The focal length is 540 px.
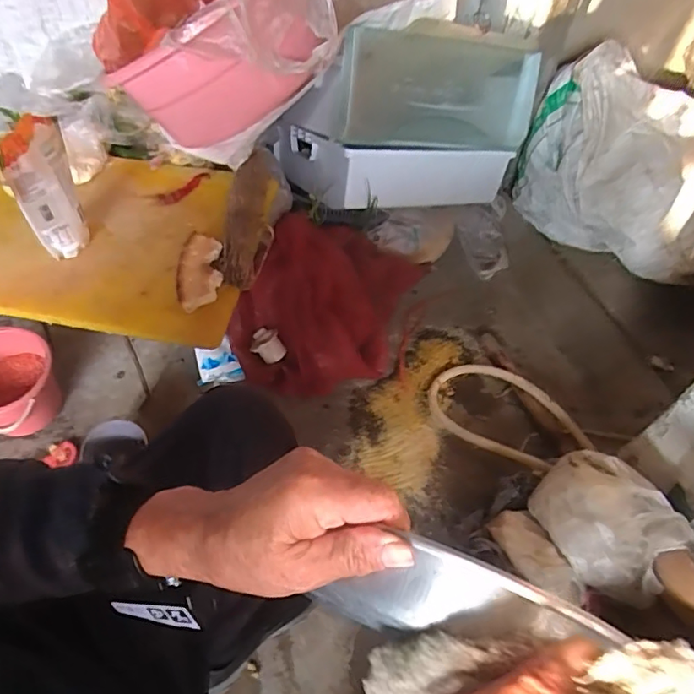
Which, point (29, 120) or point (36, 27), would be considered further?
point (36, 27)

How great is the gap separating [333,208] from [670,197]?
72.0 cm

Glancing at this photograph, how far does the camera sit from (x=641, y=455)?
3.026 feet

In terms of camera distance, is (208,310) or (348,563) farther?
(208,310)

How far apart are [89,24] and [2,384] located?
2.153 ft

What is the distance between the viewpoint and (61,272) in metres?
0.776

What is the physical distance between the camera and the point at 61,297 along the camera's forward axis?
0.732m

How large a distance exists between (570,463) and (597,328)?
466 millimetres

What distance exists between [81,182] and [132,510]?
77.7 cm

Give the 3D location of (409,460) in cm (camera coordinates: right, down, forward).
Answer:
(11.4, 21.8, 101.6)

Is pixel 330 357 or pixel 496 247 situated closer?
pixel 330 357

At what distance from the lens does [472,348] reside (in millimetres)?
1169

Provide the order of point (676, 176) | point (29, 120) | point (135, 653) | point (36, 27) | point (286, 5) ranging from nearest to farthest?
point (135, 653), point (29, 120), point (286, 5), point (36, 27), point (676, 176)

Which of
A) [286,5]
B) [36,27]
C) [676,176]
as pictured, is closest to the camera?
[286,5]

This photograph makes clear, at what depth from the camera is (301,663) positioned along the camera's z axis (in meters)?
0.785

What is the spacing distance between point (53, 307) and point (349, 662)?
2.227 ft

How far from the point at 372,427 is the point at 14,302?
2.129ft

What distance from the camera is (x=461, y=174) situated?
1.056 metres

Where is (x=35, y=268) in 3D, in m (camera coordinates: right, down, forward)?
(-0.457, -0.113, 0.771)

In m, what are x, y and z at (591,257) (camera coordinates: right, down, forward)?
(0.569, -0.199, 1.368)

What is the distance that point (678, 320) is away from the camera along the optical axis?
122.4 centimetres

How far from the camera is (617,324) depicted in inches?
48.72

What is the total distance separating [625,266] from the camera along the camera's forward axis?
4.273 ft
